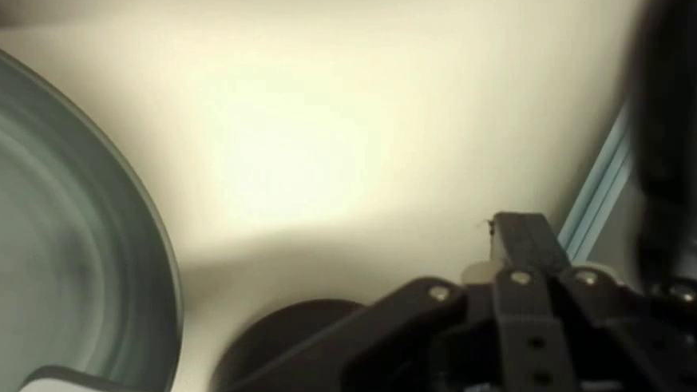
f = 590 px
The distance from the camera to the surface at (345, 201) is 11.6 inches.
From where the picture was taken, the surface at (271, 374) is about 3.9 inches away.
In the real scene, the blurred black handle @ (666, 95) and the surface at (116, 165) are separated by 9.8 inches, point to point.
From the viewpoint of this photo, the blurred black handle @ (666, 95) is 10.6 inches away.
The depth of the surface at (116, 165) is 9.3 inches.
